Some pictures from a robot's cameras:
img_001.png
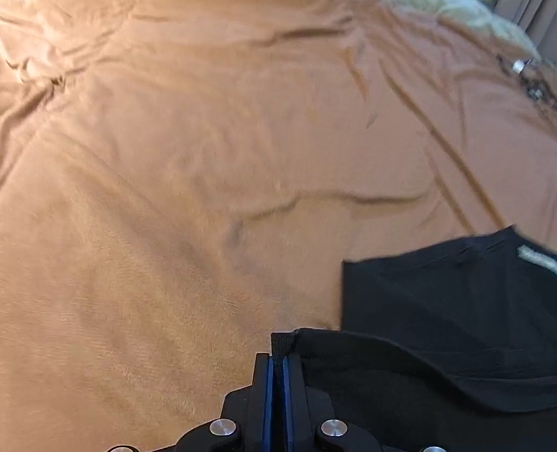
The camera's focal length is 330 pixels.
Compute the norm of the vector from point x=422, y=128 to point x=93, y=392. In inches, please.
14.3 inches
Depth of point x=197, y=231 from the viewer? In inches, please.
7.8 inches
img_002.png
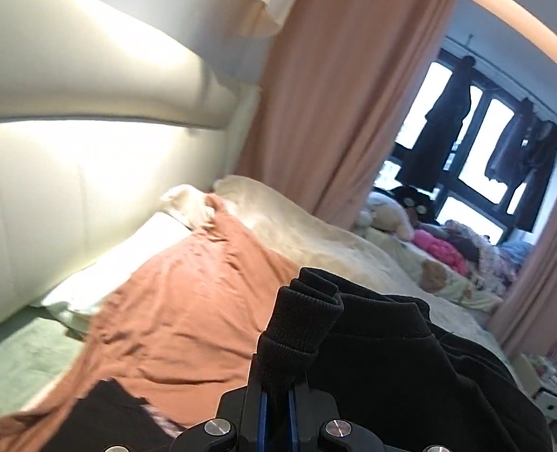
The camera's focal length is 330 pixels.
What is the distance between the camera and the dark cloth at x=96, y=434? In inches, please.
13.0 inches
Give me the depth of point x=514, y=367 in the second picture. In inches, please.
60.1 inches
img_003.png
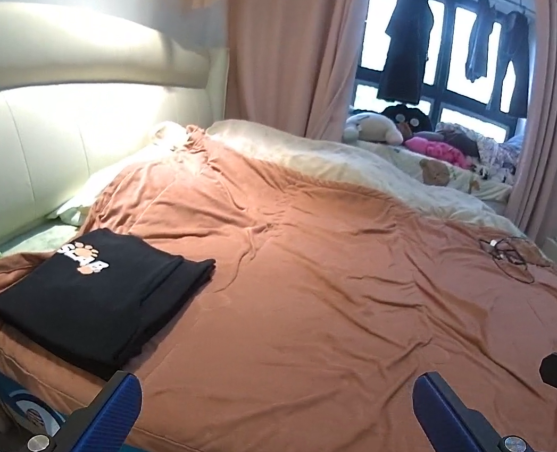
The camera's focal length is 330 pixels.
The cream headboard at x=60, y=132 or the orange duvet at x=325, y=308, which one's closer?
The orange duvet
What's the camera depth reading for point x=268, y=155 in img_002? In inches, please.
62.5 inches
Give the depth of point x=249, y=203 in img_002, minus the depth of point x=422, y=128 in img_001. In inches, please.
36.9 inches
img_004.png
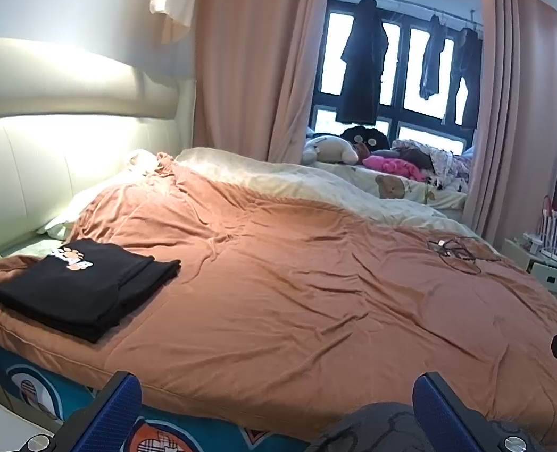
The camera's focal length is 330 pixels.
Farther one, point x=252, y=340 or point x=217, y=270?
Point x=217, y=270
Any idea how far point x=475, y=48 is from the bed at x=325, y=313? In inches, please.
97.4 inches
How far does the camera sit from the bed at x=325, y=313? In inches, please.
23.7 inches
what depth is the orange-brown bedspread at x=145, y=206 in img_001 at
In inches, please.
8.0 inches
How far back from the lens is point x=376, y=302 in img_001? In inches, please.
7.2 inches
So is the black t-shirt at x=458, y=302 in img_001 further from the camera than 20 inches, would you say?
No
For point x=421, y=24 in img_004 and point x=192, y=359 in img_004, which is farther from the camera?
Point x=421, y=24 in img_004
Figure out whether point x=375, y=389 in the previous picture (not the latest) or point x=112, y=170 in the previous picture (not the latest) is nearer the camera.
Point x=375, y=389 in the previous picture (not the latest)
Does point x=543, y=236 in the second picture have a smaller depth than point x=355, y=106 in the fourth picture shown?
Yes
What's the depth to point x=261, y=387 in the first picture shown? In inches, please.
3.3 inches
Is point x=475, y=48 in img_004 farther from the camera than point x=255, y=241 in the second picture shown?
Yes
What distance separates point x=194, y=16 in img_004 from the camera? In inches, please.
65.9 inches
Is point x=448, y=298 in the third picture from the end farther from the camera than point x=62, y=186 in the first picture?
Yes
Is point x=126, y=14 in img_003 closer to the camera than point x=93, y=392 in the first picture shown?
No
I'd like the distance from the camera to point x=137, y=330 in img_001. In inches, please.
6.2 inches
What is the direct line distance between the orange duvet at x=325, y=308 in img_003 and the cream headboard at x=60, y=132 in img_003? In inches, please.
31.5 inches
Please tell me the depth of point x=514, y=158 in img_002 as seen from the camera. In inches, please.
71.2 inches
